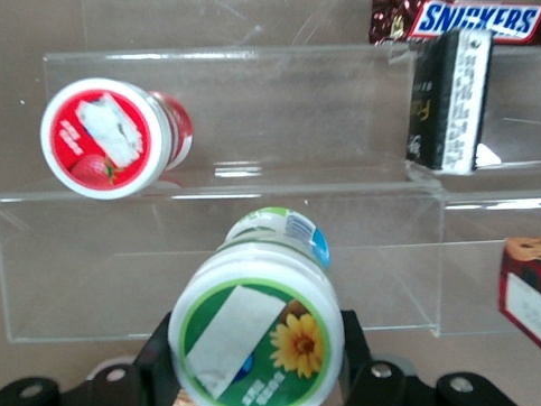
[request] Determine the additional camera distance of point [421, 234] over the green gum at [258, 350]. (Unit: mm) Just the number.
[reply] 95
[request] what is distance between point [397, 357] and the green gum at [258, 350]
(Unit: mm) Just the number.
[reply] 304
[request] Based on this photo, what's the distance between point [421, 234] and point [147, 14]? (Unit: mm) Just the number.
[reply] 275
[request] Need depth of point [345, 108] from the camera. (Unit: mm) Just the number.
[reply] 354
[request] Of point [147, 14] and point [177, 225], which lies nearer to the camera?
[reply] point [177, 225]
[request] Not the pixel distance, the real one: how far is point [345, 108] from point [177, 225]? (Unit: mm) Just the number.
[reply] 189
